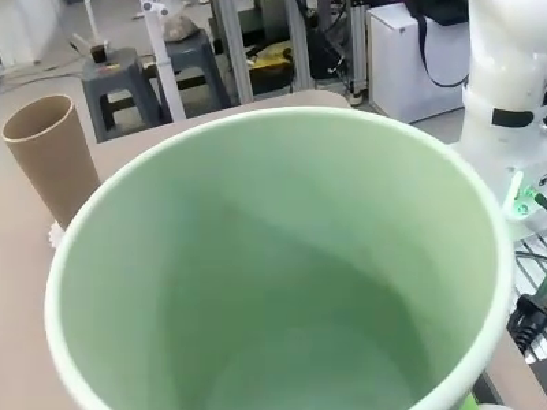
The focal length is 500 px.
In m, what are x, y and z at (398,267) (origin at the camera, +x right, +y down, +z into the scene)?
(0.032, 0.016, 0.125)

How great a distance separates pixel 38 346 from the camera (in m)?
0.46

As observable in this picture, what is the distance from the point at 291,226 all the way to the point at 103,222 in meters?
0.05

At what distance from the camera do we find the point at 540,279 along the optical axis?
1.992 ft

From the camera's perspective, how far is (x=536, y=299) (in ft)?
1.77

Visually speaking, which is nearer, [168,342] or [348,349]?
[168,342]

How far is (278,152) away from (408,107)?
2.02m

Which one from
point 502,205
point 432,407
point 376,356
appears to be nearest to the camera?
point 432,407

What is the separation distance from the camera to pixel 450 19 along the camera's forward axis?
1781 mm

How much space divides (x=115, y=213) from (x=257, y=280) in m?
0.05

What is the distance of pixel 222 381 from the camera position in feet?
0.49

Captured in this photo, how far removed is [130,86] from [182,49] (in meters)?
0.28

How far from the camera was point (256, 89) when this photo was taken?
231.9 cm

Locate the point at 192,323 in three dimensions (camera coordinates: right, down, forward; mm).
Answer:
(-23, 33, 135)

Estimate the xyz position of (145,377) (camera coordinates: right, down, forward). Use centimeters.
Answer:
(-3.1, 4.2, 11.3)

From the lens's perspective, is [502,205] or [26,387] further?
[502,205]

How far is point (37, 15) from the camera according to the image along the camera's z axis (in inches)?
132.31

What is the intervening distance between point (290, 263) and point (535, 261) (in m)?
0.61

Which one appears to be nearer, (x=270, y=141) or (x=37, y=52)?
(x=270, y=141)

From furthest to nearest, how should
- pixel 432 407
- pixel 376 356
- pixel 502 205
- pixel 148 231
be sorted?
pixel 502 205 → pixel 376 356 → pixel 148 231 → pixel 432 407

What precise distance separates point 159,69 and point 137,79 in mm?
145

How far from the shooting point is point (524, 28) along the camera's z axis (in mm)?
472

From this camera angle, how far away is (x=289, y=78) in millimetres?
2322
